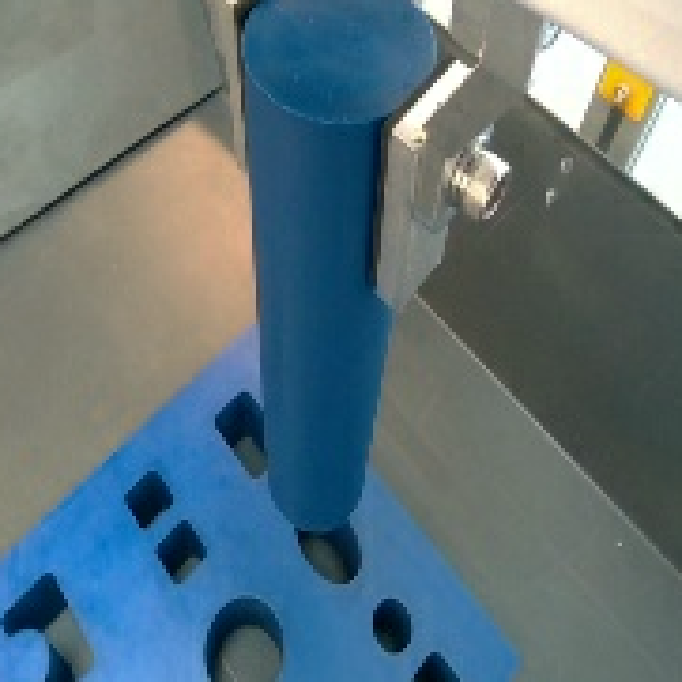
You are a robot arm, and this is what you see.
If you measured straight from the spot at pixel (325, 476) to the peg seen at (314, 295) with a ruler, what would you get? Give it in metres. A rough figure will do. about 0.07 m
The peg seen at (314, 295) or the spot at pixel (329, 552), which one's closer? the peg seen at (314, 295)
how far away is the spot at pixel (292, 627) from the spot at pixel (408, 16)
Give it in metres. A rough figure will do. about 0.27 m
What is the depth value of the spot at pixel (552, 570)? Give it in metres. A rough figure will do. about 0.41 m
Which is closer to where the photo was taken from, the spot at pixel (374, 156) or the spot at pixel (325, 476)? the spot at pixel (374, 156)
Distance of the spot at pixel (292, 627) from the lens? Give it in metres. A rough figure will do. about 0.32 m
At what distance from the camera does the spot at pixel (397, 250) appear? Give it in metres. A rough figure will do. about 0.13 m
